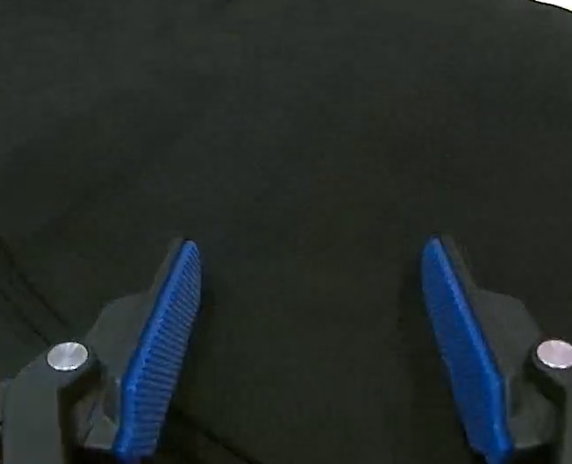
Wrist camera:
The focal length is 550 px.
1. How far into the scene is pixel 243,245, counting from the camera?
5.2in
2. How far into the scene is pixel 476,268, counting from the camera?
4.9in
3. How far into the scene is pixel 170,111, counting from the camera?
6.2in
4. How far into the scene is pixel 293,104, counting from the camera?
6.1in
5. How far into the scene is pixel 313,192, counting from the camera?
5.5in
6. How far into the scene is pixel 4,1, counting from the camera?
7.9in
